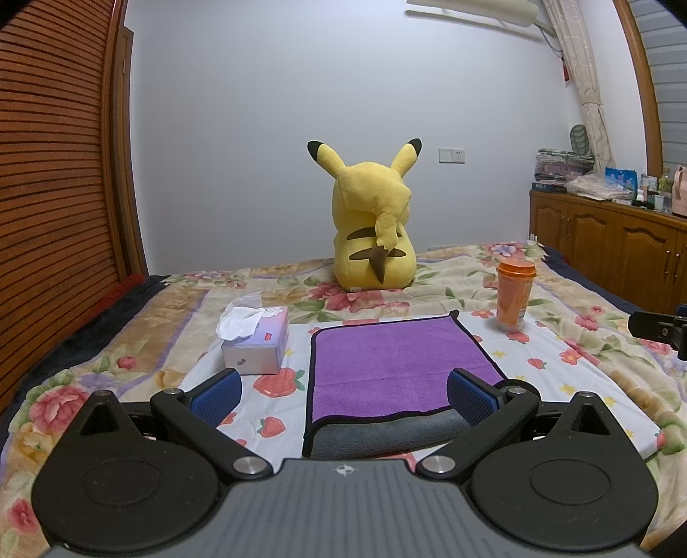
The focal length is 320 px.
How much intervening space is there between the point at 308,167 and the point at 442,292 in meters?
1.237

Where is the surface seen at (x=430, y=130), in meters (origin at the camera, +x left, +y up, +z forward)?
(-0.502, 1.001, 1.685)

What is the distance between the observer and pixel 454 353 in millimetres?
520

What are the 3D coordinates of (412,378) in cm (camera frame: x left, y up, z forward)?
(-9.9, -12.2, 46.4)

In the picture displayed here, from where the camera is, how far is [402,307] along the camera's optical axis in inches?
30.34

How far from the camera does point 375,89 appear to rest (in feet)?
5.177

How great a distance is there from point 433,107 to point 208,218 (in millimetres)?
1517

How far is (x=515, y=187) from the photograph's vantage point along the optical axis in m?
1.821

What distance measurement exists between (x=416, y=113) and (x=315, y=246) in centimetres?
102.1

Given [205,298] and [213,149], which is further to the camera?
[213,149]

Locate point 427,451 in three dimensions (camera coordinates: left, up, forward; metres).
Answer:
(-0.092, -0.175, 0.326)

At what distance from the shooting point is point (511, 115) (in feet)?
5.377

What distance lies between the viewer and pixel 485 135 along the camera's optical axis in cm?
169.6

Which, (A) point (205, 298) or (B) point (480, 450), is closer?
(B) point (480, 450)

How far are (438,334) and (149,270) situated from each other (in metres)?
1.951

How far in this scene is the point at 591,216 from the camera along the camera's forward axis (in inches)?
50.60

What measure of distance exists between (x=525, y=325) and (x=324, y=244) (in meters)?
1.420

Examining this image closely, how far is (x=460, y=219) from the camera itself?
1890 mm

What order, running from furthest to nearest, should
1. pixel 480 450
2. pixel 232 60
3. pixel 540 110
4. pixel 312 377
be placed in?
1. pixel 540 110
2. pixel 232 60
3. pixel 312 377
4. pixel 480 450

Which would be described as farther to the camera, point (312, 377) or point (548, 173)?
point (548, 173)

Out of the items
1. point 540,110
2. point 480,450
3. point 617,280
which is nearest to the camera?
point 480,450

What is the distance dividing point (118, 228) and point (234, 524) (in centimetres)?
105.6

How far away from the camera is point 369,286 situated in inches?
34.28
